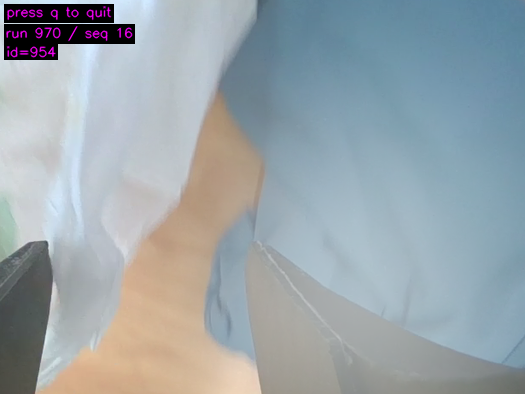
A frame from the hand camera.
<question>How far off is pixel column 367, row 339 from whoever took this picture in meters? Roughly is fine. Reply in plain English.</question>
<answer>It's about 0.09 m away.</answer>
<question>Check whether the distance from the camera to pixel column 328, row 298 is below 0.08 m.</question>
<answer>no</answer>
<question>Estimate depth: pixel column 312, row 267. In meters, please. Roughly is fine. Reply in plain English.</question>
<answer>About 0.31 m from the camera.</answer>
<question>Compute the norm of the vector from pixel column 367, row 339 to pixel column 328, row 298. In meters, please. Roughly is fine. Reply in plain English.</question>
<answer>0.02 m</answer>
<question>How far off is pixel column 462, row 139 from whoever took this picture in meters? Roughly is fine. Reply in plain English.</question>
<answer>Its depth is about 0.33 m.</answer>
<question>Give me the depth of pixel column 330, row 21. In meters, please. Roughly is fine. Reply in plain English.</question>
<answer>0.33 m from the camera.</answer>
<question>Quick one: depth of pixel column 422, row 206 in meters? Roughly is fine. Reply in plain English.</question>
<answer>The camera is 0.32 m from pixel column 422, row 206.</answer>
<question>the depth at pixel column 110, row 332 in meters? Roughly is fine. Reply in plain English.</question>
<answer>Its depth is about 0.34 m.</answer>
